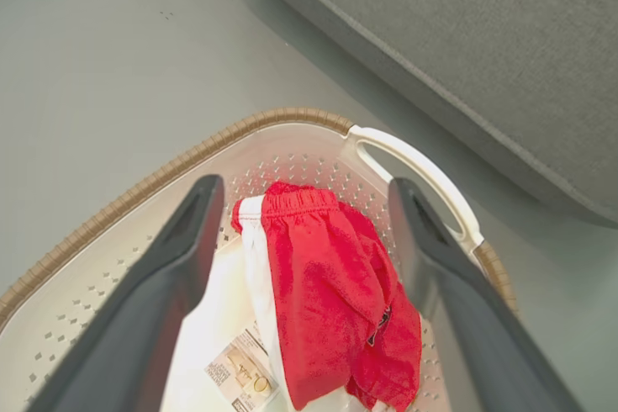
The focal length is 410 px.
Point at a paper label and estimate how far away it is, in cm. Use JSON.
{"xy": [240, 372], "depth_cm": 35.8}
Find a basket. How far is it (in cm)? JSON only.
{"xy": [296, 145], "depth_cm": 32.1}
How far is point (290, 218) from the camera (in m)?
0.292
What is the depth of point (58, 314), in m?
0.266
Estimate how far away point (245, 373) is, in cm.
35.8
